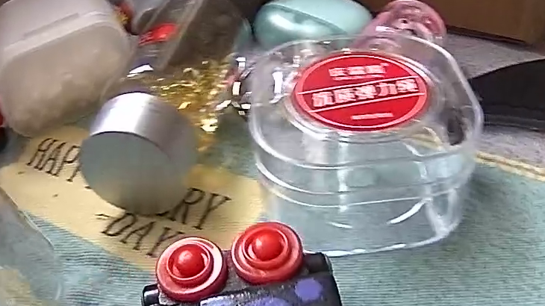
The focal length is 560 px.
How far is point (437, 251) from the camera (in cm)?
18.5
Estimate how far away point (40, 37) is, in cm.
20.1
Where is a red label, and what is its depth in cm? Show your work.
Pixel: (357, 89)
Edges: (293, 91), (428, 91)
Span in pixels = 428 − 293 = 135 px
Actual span ≈ 4.4 cm
Depth = focal length × actual span / span in pixels = 560 × 4.4 / 135 = 18.3 cm
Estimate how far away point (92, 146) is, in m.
0.165
